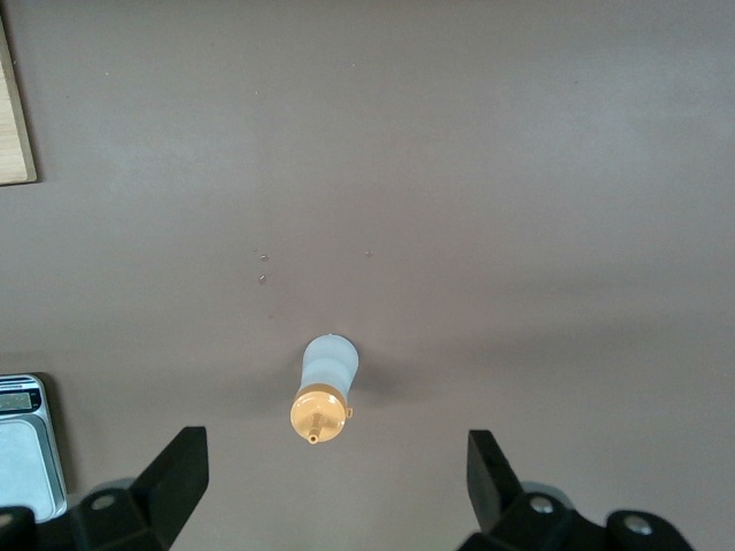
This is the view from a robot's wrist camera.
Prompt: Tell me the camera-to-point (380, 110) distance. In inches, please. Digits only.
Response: 20.8

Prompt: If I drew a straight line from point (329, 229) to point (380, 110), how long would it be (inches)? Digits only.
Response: 6.1

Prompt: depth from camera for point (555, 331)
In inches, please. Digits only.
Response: 22.7

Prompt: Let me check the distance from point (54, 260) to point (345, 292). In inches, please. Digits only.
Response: 14.6

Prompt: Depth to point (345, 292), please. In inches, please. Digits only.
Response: 22.3

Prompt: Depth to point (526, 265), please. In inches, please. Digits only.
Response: 22.1

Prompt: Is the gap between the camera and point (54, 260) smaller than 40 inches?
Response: yes

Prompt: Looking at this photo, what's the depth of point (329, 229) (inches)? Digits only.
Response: 21.8

